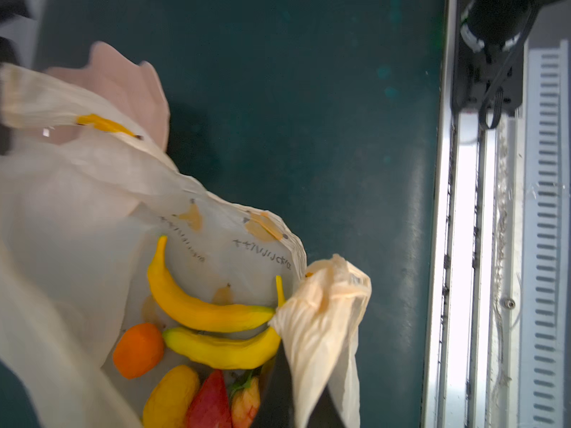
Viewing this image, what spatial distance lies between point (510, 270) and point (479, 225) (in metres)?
0.054

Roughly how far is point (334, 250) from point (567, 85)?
32.7 cm

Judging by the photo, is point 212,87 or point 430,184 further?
point 212,87

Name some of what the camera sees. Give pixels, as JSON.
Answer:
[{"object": "yellow fruit", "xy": [171, 396]}, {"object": "red strawberry", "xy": [210, 404]}, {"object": "bag", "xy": [321, 318]}]

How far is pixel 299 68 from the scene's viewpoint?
33.4 cm

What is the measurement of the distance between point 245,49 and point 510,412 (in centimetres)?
53.4

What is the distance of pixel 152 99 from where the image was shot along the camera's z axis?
34.1cm

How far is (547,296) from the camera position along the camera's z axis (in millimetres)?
253

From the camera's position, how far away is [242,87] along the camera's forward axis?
35.2 centimetres

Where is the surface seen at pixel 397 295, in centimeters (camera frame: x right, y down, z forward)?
(13.6, 9.1, 28.7)

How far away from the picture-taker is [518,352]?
255 mm

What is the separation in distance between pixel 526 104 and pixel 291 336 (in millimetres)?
376

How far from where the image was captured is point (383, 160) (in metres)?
0.301

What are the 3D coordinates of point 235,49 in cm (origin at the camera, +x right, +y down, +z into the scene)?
(-7.5, -23.2, 35.9)

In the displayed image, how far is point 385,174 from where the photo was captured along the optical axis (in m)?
0.299

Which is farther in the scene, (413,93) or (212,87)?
(212,87)

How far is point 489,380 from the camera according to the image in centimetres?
25.9
